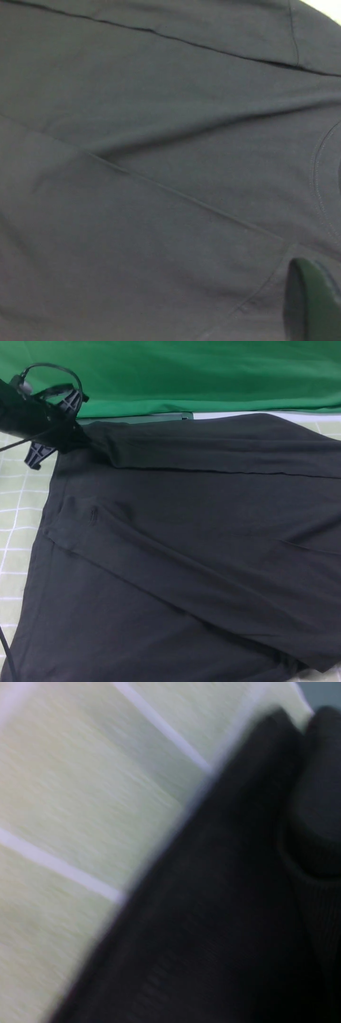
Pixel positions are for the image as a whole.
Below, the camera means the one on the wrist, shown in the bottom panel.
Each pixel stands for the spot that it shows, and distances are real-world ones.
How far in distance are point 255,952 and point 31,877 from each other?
0.069m

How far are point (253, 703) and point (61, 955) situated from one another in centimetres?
9.0

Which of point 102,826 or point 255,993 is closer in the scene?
point 102,826

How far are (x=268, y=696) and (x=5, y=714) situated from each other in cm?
8.0

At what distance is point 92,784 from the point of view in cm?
9.9

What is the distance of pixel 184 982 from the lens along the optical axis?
11.8cm

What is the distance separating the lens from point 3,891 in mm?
93

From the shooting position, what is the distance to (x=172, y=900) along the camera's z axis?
0.116 m

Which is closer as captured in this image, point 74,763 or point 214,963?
point 74,763

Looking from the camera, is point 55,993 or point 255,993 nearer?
point 55,993

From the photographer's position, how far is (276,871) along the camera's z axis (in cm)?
13.0

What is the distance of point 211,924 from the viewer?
0.398ft

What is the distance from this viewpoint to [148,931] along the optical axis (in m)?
0.113

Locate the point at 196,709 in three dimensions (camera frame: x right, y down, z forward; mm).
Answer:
(7, -39, 116)

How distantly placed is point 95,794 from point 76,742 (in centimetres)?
1.2

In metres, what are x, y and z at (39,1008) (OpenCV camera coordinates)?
(-0.029, 0.035, 0.100)

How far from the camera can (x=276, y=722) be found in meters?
0.131

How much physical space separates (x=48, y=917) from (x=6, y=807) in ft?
0.083

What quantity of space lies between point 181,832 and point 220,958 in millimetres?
38

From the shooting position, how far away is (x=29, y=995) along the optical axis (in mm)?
98

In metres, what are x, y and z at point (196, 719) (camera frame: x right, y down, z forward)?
(0.007, -0.036, 0.116)
